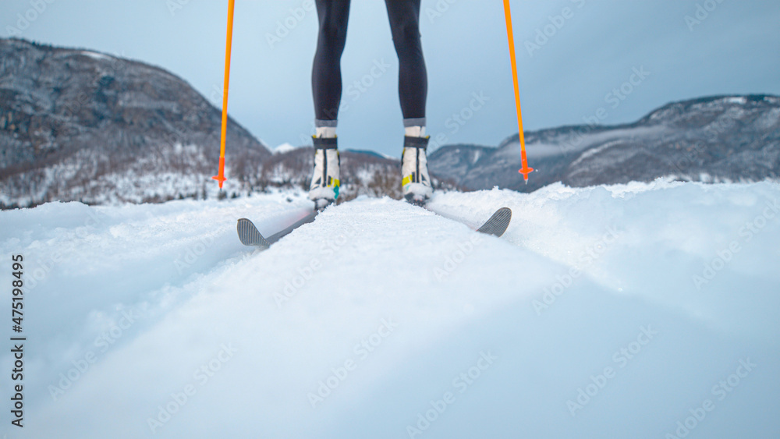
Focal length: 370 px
Looking at this photo, what's the depth of the white boot with yellow accent at (324, 172)?
(1) 102.5 centimetres
(2) 55.8 centimetres
1
Work out how far the white boot with yellow accent at (324, 172) is from the point at (561, 370).
(1) 33.4 centimetres
(2) 20.7 centimetres
(3) 86.6 centimetres
(4) 53.7 centimetres
3
How far away does the point at (561, 370) sit from the point where this was shot?
(1) 24.7 centimetres
(2) 12.3 centimetres
1
Please report the distance between the lens and the point at (702, 272).
(1) 31.1 centimetres
(2) 14.7 centimetres
(3) 65.6 centimetres
1
How far is the point at (723, 248) from where the picture was taken?
(1) 7.9 centimetres
(2) 31.8 centimetres
(3) 12.5 centimetres
(4) 20.0 centimetres
2
Tell me the distance between the camera and the point at (323, 104).
(1) 100.4 centimetres
(2) 25.9 centimetres
(3) 51.0 centimetres
1
